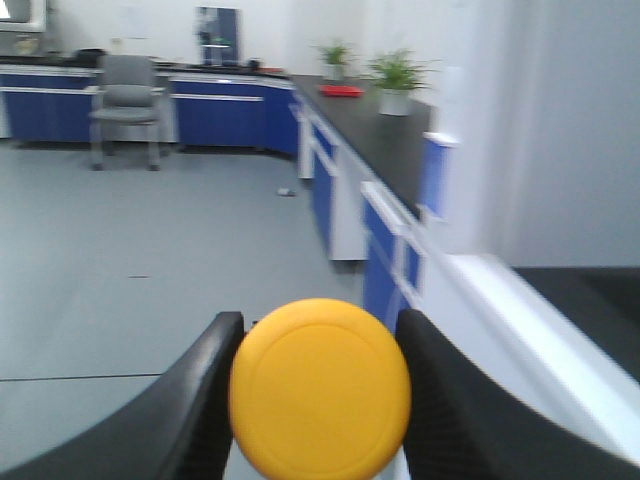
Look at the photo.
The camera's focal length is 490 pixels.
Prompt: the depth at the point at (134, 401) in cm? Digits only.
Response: 7.9

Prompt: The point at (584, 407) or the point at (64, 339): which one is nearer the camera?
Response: point at (584, 407)

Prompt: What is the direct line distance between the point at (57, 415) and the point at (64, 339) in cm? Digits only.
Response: 43.6

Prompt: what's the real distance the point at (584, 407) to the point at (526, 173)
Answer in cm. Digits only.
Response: 34.0

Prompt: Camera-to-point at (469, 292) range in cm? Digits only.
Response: 60.8

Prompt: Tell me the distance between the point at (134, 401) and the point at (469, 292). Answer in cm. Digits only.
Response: 57.2

